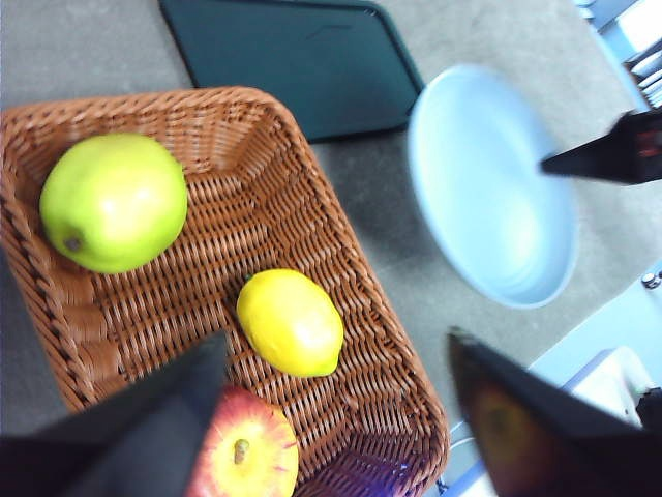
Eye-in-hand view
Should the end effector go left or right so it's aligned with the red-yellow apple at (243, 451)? Left
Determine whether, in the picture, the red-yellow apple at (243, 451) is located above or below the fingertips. Below
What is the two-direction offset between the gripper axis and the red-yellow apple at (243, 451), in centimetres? Left by 4.6 centimetres, then down by 10.0 centimetres
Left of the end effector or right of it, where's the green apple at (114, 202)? Left
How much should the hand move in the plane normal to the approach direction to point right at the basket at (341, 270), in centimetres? Right by 0.2 centimetres, then down by 5.9 centimetres
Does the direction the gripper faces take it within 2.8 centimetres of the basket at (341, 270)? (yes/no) No
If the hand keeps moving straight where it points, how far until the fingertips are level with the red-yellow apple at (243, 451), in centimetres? Approximately 6.4 centimetres
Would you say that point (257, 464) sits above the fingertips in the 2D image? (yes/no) No
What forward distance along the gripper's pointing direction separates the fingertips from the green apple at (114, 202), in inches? Approximately 4.8 inches
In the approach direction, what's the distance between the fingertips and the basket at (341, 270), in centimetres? Approximately 19.1 centimetres
